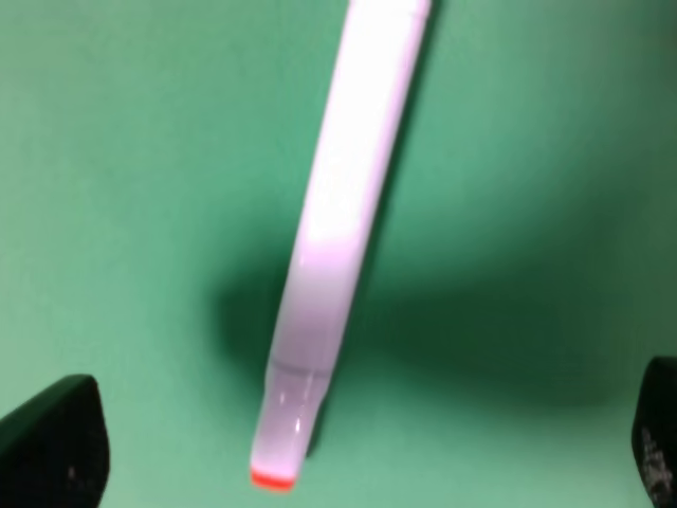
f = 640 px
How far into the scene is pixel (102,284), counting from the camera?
160 mm from the camera.

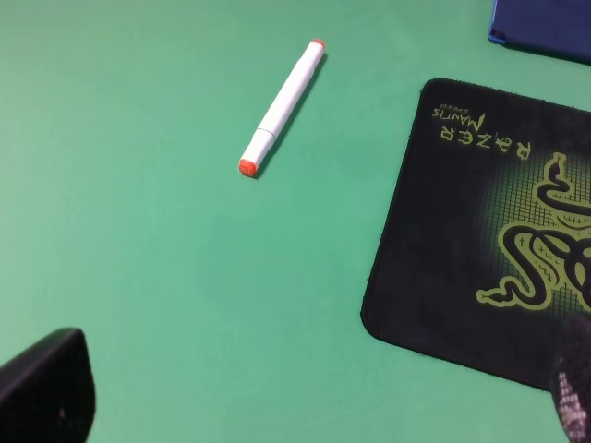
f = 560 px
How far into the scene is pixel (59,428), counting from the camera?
83 mm from the camera.

